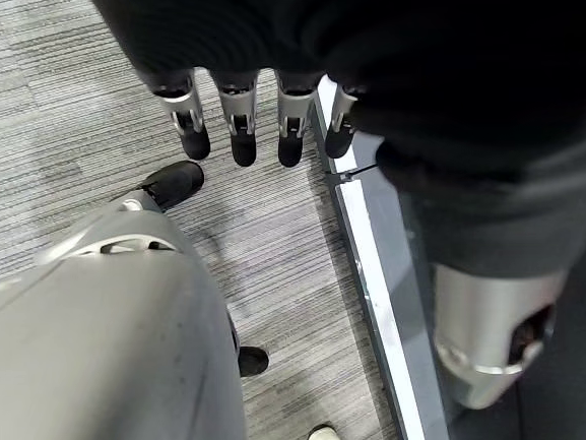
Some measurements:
- viewer distance to point (302, 198): 71.2 cm.
- distance camera to point (144, 155): 59.7 cm.
- which nearer point (509, 372) vs point (192, 138): Point (509, 372).
- farther from viewpoint point (395, 182) vs point (155, 149): Point (155, 149).
- point (209, 220) camera distance: 64.6 cm.
